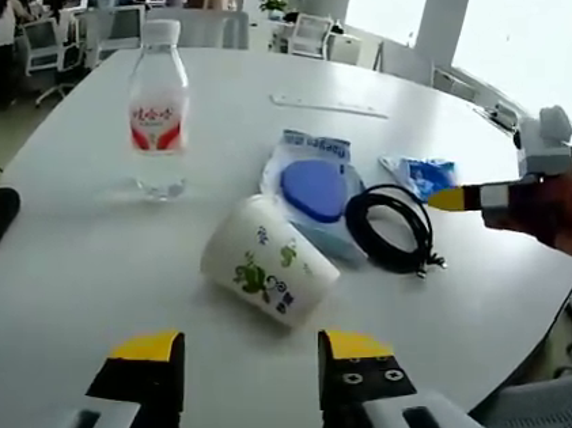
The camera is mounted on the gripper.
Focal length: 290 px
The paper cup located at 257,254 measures 8.0 centimetres across.
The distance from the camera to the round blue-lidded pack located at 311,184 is 31.6 centimetres.
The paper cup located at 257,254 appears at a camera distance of 17.9 centimetres.
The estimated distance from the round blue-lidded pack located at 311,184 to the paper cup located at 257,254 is 16.1 centimetres.
